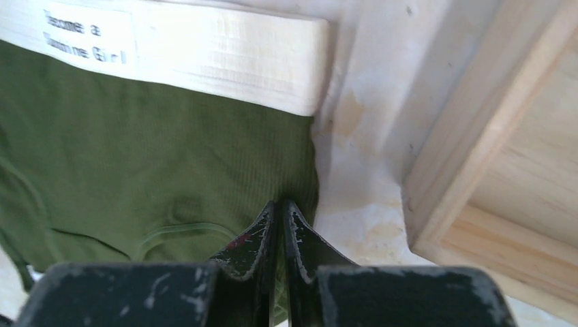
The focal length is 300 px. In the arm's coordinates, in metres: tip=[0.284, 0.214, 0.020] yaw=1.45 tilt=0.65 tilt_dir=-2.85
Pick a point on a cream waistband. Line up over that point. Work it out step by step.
Cream waistband: pixel (223, 49)
Spot straight below the gripper: (283, 203)
Offset right in the picture ≈ -0.025 m
Offset up in the picture ≈ 0.075 m
Picture right, in the arm's axes = (cos(yaw), sin(yaw)) = (cos(1.45), sin(1.45)) = (0.121, 0.993)
Picture up, in the arm's axes = (-sin(yaw), cos(yaw)) = (-0.993, 0.121)
Move = offset right × picture right + offset up × picture up = -0.025 × (0.121, 0.993) + 0.075 × (-0.993, 0.121) = (-0.077, -0.016) m
Goal = tip + move = (0.284, 0.214) + (-0.077, -0.016) = (0.207, 0.198) m
Distance to move = √((-0.077)² + (-0.016)²) = 0.079 m
Lined up before moving (within 0.02 m)? 0.079 ≥ 0.02, so no
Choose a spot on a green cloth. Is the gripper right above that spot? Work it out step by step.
Green cloth: pixel (147, 166)
Spot straight below the gripper: (283, 203)
Offset right in the picture ≈ -0.081 m
Offset up in the picture ≈ 0.013 m
Picture right, in the arm's axes = (cos(yaw), sin(yaw)) = (cos(1.45), sin(1.45)) = (0.121, 0.993)
Picture up, in the arm's axes = (-sin(yaw), cos(yaw)) = (-0.993, 0.121)
Move = offset right × picture right + offset up × picture up = -0.081 × (0.121, 0.993) + 0.013 × (-0.993, 0.121) = (-0.023, -0.079) m
Goal = tip + move = (0.284, 0.214) + (-0.023, -0.079) = (0.261, 0.135) m
Distance to move = √((-0.023)² + (-0.079)²) = 0.082 m
Lined up (within 0.02 m)? 0.082 ≥ 0.02, so no
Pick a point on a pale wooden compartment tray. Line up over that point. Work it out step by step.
Pale wooden compartment tray: pixel (490, 190)
Spot straight below the gripper: (283, 203)
Offset right in the picture ≈ 0.091 m
Offset up in the picture ≈ 0.018 m
Picture right, in the arm's axes = (cos(yaw), sin(yaw)) = (cos(1.45), sin(1.45)) = (0.121, 0.993)
Picture up, in the arm's axes = (-sin(yaw), cos(yaw)) = (-0.993, 0.121)
Move = offset right × picture right + offset up × picture up = 0.091 × (0.121, 0.993) + 0.018 × (-0.993, 0.121) = (-0.007, 0.093) m
Goal = tip + move = (0.284, 0.214) + (-0.007, 0.093) = (0.277, 0.307) m
Distance to move = √((-0.007)² + 0.093²) = 0.093 m
Lined up before moving (within 0.02 m)? 0.093 ≥ 0.02, so no
